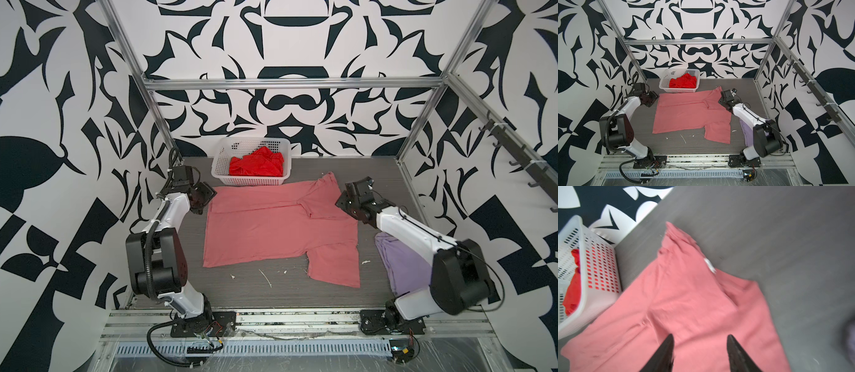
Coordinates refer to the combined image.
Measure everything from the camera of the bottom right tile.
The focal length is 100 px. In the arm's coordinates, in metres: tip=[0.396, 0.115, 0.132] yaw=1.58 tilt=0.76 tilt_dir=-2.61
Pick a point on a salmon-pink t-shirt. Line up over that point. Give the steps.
Salmon-pink t-shirt: at (686, 291)
Going straight down, the gripper lands at: (725, 318)
Offset right in the picture ~ -0.088 m
Offset up in the picture ~ 0.053 m
Picture right, in the arm's axes = (cos(yaw), sin(yaw)) = (cos(1.58), sin(1.58)) = (-0.009, 1.000)
Picture up, in the arm's axes = (-sin(yaw), cos(yaw)) = (-1.000, -0.009)
Move = offset right * picture right + offset up * picture up = -0.088 * (-0.009, 1.000) + 0.053 * (-1.000, -0.009) = (-0.052, -0.088) m
Target = tip + move = (0.396, 0.115) + (-0.052, -0.088) = (0.344, 0.027) m
Distance to move = sqrt((-0.052)**2 + (-0.088)**2) = 0.102 m
Lined up before the move (within 0.02 m)? 0.102 >= 0.02, so no
